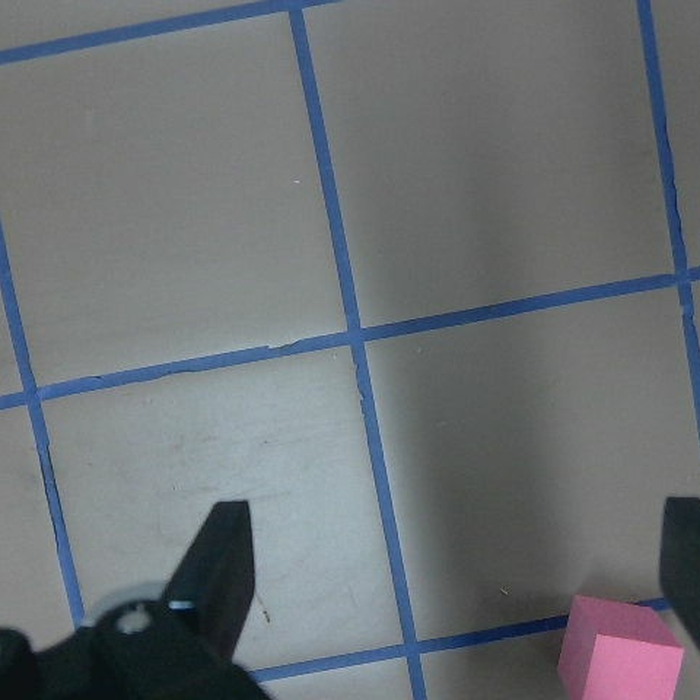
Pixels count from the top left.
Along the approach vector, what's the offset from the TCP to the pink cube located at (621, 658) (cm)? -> 25.2
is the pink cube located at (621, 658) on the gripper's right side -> Yes
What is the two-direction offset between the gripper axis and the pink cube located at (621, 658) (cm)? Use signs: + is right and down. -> [12.4, 22.1]
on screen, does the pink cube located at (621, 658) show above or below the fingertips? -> Below
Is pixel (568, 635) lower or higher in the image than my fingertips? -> Lower
